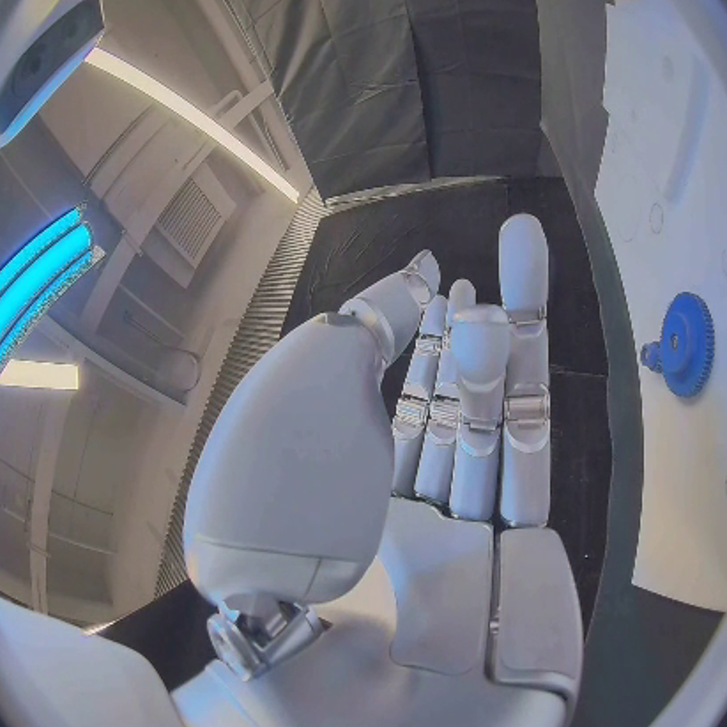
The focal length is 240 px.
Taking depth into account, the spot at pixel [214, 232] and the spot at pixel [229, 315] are 0.63 metres apart.
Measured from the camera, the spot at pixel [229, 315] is 1.49 metres away.
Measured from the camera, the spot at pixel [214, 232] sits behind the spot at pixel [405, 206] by 0.51 metres.
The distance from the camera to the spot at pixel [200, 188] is 1.37 metres.
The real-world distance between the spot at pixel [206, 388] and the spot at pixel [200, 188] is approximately 1.21 metres.
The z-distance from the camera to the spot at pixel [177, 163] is 1.04 metres.
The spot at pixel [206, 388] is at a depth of 1.29 metres.
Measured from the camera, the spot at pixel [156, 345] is 1.30 metres away.
